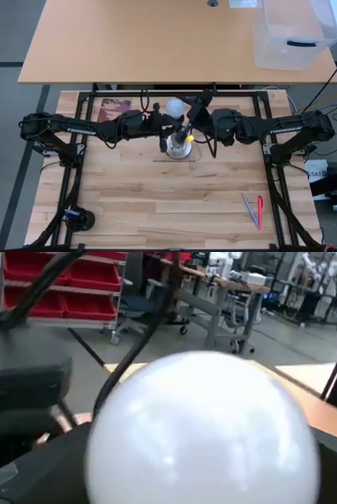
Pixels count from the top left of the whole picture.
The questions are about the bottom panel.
fingertips → the lightbulb near [202, 455] (mm):
32
